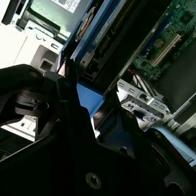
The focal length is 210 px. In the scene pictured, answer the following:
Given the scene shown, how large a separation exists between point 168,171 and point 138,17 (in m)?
0.088

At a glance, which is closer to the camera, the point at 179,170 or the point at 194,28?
the point at 179,170

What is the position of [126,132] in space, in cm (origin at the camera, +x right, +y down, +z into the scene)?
(1.4, 1.8, 10.9)

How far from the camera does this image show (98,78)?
0.462 ft

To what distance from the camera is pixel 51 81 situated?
0.115 meters

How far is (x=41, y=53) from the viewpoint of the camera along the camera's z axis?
473 mm

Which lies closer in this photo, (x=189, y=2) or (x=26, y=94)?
(x=26, y=94)

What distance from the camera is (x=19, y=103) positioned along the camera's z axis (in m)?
0.101

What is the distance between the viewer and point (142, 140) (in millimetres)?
104

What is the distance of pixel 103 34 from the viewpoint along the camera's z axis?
13.2 centimetres

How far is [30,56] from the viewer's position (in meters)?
0.481

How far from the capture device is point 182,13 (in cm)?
45.0

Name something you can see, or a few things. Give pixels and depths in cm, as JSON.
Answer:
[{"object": "disk", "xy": [113, 21], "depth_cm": 12.8}]

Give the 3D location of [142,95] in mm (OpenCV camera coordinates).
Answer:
(75, -5, 362)

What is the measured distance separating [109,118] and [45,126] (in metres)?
0.046

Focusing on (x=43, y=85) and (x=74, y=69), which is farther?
(x=74, y=69)

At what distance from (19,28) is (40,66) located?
16.8 cm

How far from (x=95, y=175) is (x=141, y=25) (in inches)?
3.78
